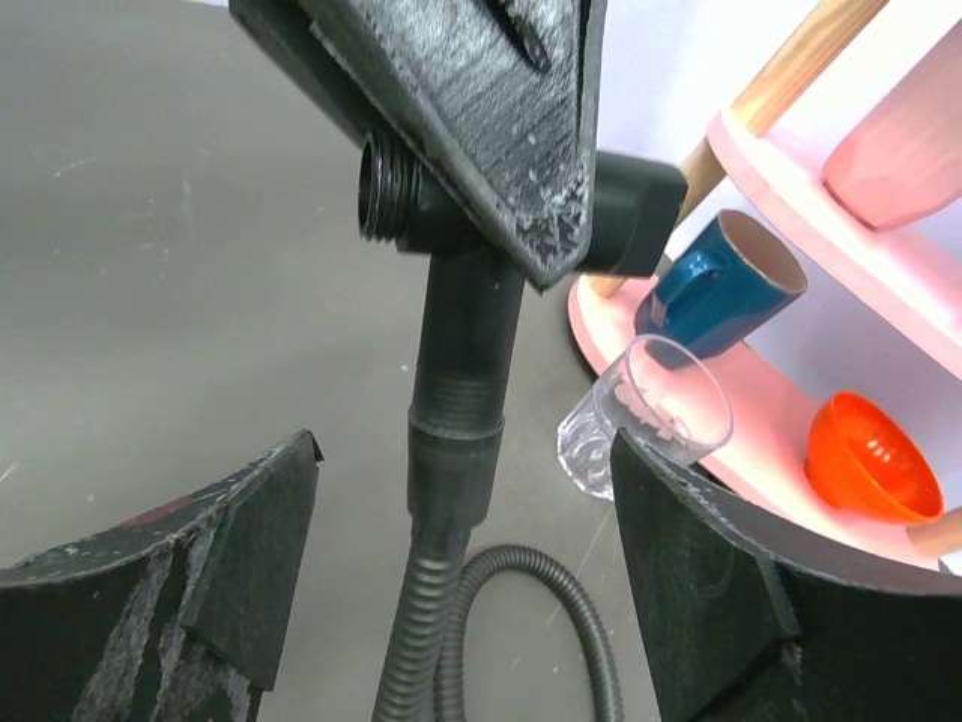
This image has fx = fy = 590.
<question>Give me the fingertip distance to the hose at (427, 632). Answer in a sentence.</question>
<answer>From the fingertips, the distance to the hose at (427, 632) comes to 4.6 cm.</answer>
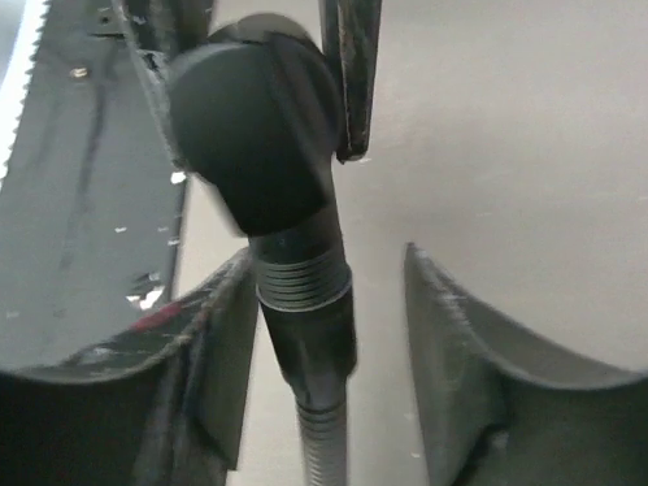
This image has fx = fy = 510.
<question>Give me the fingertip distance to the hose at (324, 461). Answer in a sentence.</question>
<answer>From the fingertips, the distance to the hose at (324, 461) comes to 5.4 cm.</answer>
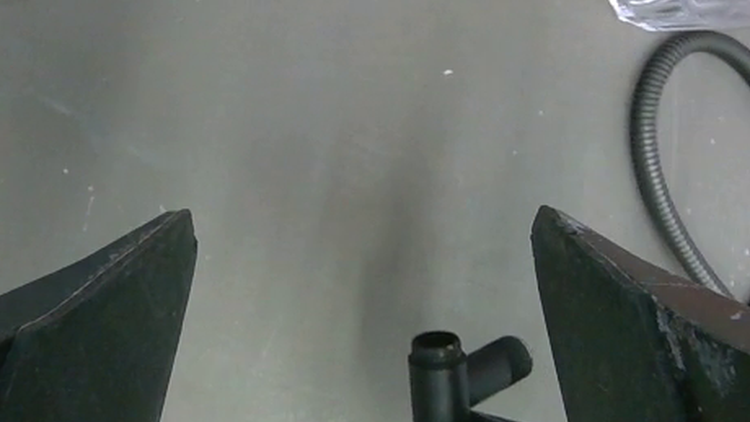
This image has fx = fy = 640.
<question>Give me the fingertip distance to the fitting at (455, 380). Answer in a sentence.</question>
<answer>From the fingertips, the distance to the fitting at (455, 380) comes to 12.9 cm.</answer>
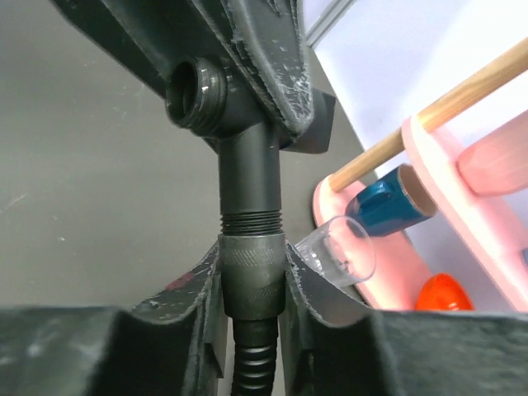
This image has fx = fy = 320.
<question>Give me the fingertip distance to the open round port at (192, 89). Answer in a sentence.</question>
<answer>From the fingertips, the distance to the open round port at (192, 89) comes to 7.9 cm.</answer>
